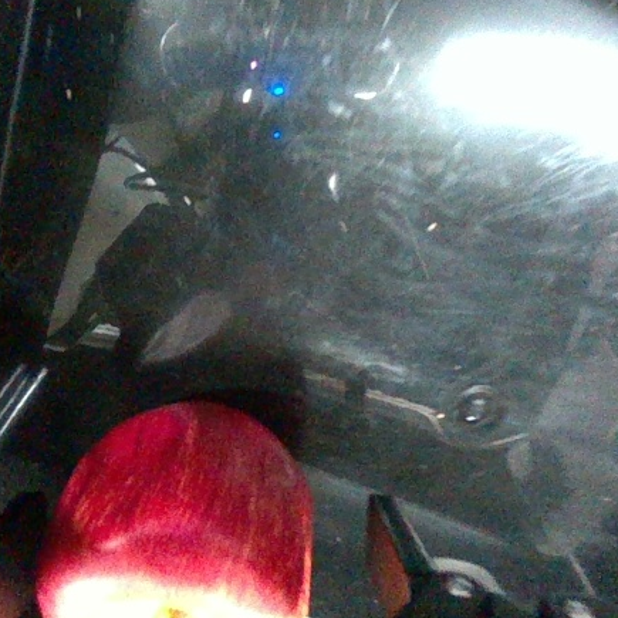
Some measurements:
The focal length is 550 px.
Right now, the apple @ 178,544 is 5 cm from the gripper tips.
